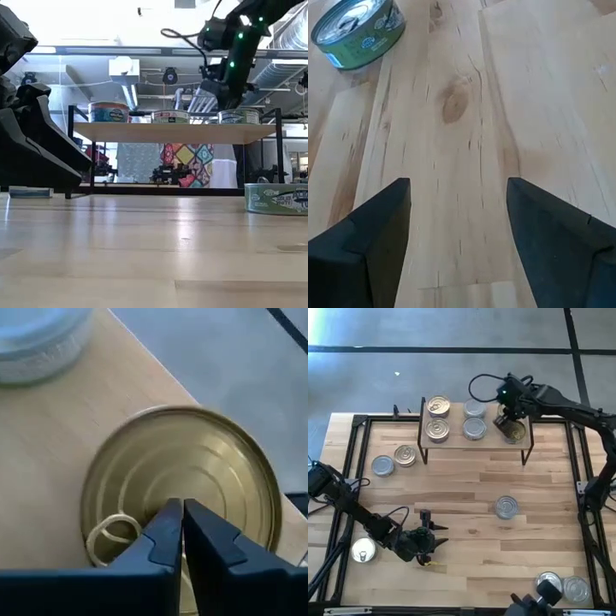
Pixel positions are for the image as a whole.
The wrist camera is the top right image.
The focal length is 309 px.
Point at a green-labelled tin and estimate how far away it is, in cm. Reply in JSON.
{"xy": [358, 28], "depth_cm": 25.5}
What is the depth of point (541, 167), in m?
0.144
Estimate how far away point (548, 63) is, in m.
0.182
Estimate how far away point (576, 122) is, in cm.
15.0
